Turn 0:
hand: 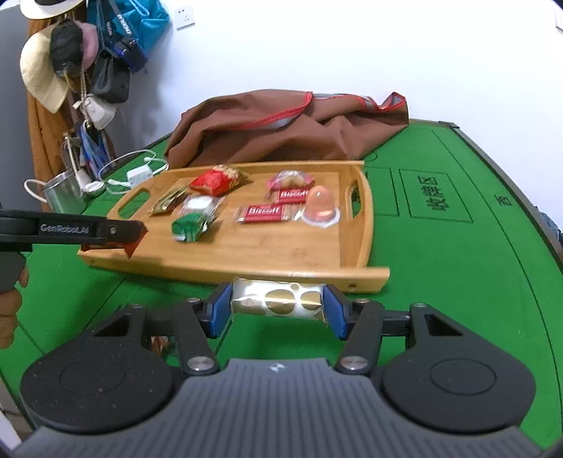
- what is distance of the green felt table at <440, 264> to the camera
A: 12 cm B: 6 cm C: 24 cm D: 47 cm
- C
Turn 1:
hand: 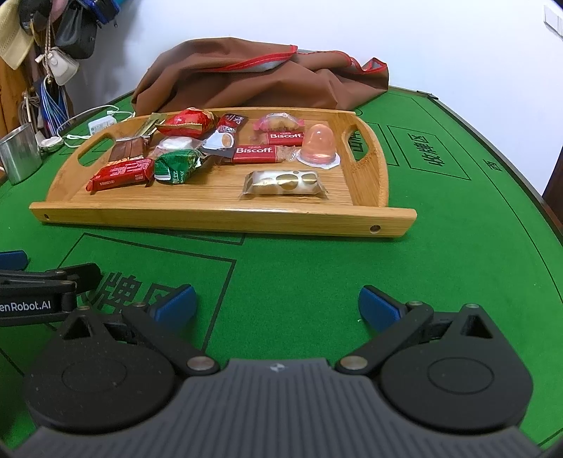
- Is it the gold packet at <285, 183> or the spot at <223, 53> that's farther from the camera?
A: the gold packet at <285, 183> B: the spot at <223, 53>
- B
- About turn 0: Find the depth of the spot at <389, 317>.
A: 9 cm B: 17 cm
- A
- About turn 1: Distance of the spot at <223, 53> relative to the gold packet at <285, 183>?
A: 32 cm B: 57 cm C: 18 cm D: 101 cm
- A
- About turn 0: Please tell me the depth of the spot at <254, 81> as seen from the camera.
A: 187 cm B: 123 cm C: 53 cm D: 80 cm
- D
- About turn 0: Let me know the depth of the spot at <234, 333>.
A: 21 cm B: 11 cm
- A
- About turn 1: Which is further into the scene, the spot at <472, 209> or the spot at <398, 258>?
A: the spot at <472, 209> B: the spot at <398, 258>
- A
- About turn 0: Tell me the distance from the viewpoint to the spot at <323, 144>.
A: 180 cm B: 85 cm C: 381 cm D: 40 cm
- D
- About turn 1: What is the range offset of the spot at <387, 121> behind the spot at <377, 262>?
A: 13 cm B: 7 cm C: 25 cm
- C
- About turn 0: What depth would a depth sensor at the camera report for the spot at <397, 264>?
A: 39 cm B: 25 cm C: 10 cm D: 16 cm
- B
